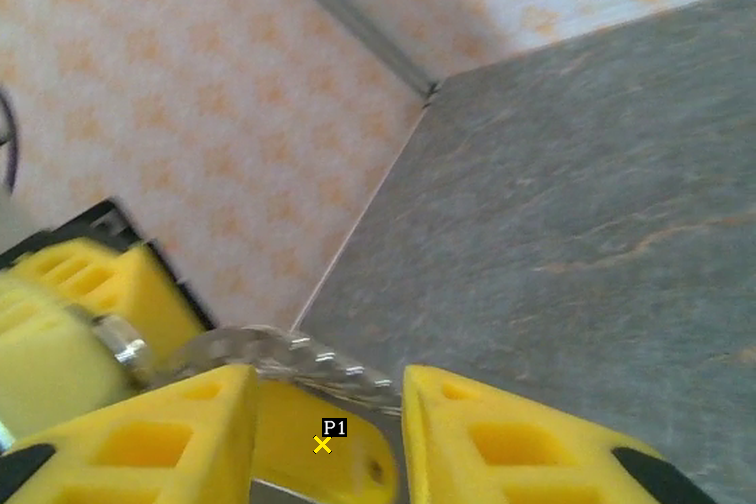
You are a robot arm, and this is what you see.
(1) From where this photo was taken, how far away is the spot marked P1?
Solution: Somewhere near 124 millimeters.
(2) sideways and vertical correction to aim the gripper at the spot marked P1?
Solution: Move 2 millimeters left and 36 millimeters down.
